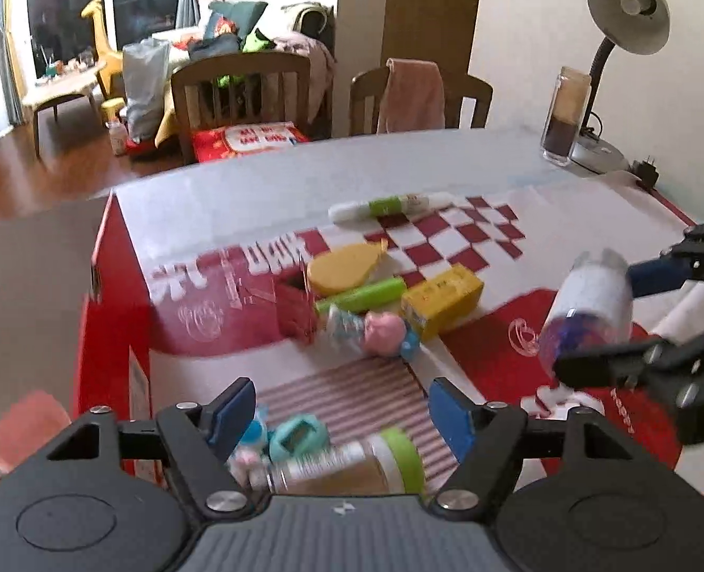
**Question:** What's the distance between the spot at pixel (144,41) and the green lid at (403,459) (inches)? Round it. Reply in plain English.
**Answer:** That's roughly 102 inches.

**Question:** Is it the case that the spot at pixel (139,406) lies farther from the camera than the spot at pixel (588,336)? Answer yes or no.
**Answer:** yes

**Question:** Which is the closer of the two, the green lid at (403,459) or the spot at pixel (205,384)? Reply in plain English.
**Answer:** That's the green lid at (403,459).

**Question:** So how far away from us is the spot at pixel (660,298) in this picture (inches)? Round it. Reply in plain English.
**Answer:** 14 inches or so.

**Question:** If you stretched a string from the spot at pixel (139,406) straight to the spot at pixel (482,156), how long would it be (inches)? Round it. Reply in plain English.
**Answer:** 23 inches or so.

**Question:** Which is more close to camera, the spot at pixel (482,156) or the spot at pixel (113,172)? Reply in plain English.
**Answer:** Looks like the spot at pixel (482,156).

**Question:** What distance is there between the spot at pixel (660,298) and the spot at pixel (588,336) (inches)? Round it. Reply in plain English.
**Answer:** Close to 14 inches.

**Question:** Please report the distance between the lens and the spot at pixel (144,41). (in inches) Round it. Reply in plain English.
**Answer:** Depth: 71 inches.

